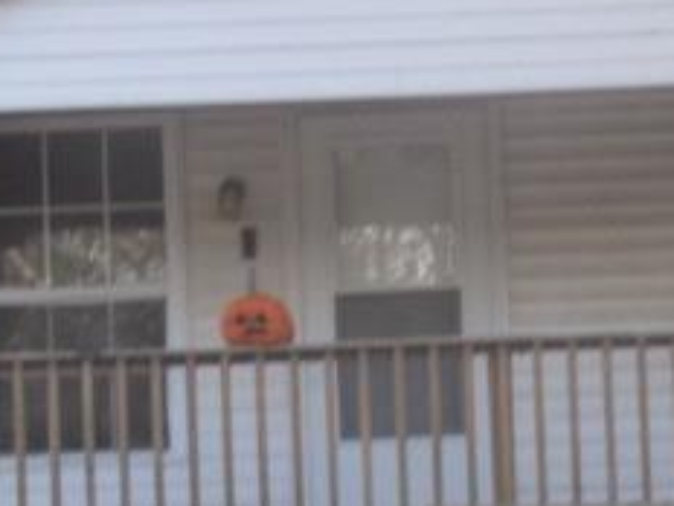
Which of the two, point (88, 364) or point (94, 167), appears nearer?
point (88, 364)

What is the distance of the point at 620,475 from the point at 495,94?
89.7 inches

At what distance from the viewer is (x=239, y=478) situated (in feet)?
36.7

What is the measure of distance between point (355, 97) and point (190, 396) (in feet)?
4.58

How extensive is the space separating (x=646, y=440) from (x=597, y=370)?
124 centimetres

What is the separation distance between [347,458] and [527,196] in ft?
4.98

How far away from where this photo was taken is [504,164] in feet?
37.4

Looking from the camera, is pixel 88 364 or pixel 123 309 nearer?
pixel 88 364

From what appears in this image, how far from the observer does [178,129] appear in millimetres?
11611

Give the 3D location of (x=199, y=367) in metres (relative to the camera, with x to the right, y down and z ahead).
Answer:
(-0.60, 0.50, 10.59)

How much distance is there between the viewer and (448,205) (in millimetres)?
11476

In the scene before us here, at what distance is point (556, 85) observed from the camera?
9733 millimetres

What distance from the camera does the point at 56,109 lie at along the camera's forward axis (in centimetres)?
993

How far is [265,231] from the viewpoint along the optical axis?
1155 cm

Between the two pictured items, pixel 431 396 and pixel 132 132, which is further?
pixel 132 132

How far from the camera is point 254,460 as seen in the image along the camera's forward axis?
437 inches

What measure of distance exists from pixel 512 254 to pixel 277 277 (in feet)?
3.71

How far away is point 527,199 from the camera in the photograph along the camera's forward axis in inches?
449

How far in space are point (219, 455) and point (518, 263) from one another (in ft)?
5.50

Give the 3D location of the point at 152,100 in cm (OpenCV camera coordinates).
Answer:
(-75, -62, 985)

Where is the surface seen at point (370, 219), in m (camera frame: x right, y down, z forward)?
(0.16, -0.16, 11.54)
